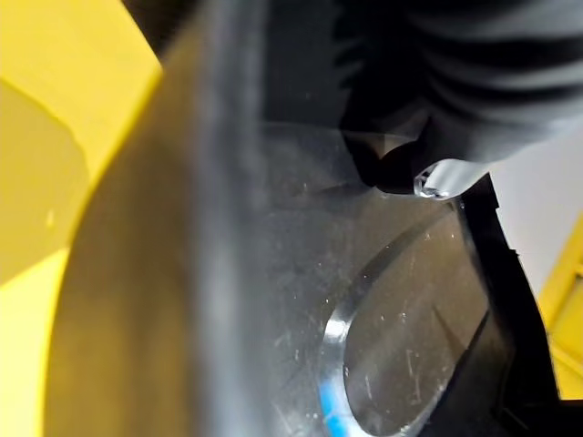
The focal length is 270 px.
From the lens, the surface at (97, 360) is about 8.2 cm away.
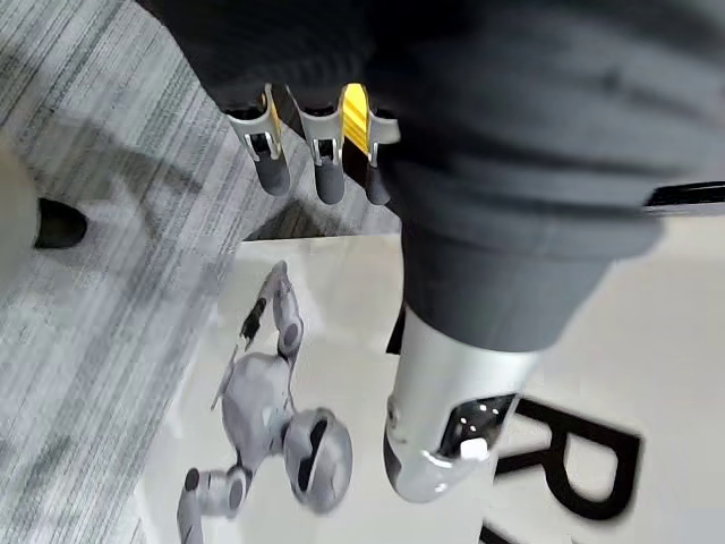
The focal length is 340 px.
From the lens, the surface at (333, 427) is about 28.9 cm away.
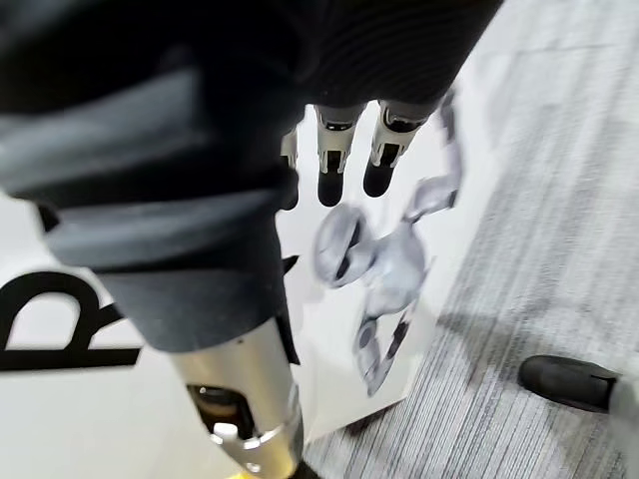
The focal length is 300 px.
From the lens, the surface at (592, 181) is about 48.0 cm away.
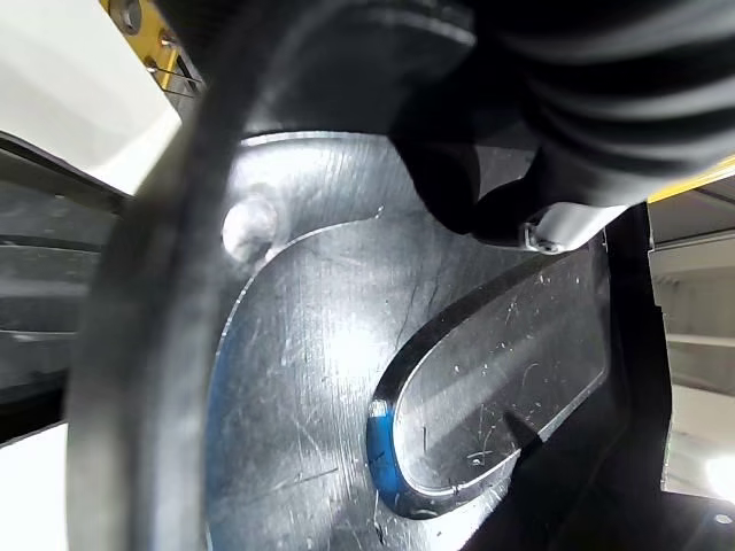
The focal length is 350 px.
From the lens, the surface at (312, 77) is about 7.0 cm away.
